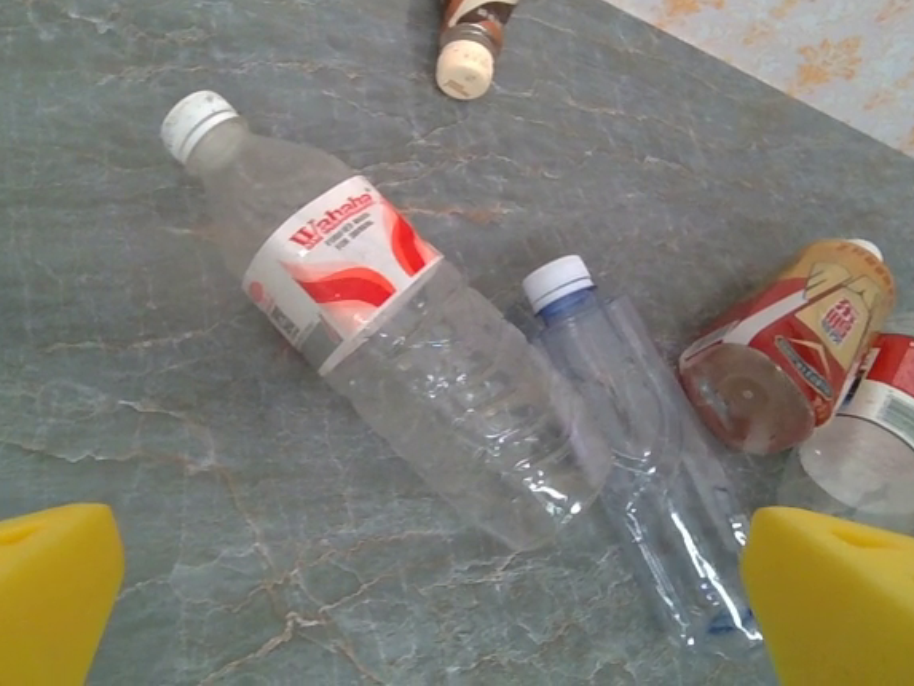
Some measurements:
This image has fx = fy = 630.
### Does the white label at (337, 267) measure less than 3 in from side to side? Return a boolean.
true

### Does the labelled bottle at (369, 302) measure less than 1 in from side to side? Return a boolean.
false

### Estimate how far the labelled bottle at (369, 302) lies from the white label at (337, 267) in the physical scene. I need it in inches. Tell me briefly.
Approximately 0.7 in.

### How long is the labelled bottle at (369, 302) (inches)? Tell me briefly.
I make the labelled bottle at (369, 302) about 8.9 in.

